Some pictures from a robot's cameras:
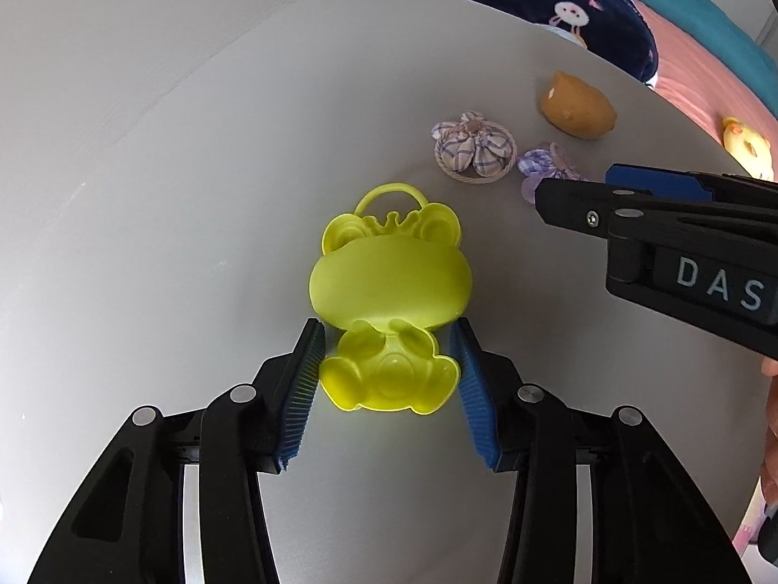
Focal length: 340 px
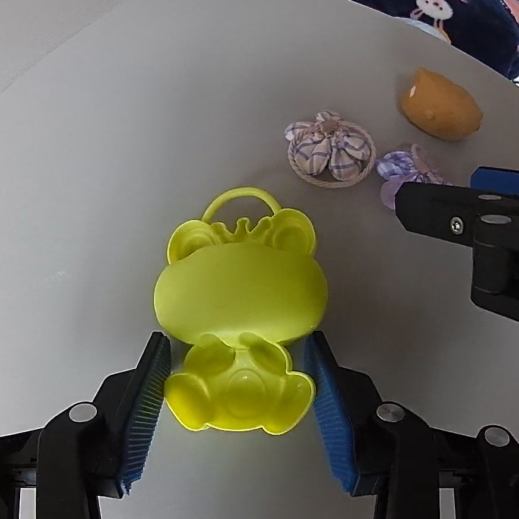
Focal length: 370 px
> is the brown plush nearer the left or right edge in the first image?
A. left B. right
B.
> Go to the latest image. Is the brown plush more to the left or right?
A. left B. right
B.
